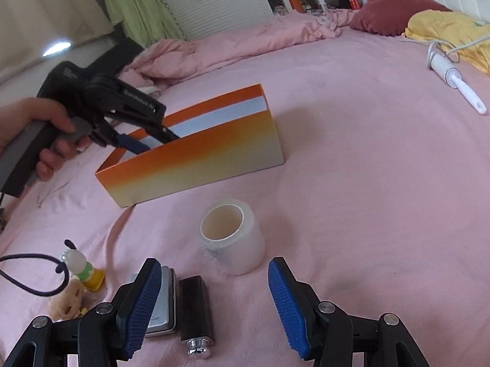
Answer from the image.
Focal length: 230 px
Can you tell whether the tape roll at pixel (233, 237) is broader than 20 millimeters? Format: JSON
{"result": true}
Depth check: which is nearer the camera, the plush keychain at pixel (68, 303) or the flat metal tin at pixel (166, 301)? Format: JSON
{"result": "flat metal tin"}
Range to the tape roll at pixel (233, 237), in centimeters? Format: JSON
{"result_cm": 14.6}
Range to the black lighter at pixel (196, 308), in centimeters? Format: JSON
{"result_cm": 14.3}
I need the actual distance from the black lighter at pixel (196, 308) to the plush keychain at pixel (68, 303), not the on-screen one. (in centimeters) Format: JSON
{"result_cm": 14.1}
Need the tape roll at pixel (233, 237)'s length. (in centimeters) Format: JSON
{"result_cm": 5.6}
